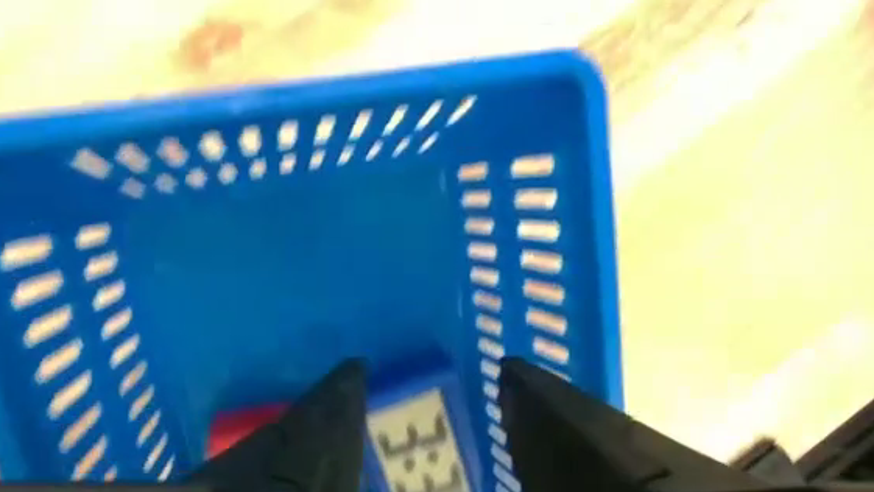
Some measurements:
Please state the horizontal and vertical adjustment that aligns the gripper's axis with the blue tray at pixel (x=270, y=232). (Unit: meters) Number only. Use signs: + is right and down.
-0.041, -0.023

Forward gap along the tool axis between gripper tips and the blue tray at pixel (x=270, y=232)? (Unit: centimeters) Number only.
3.6

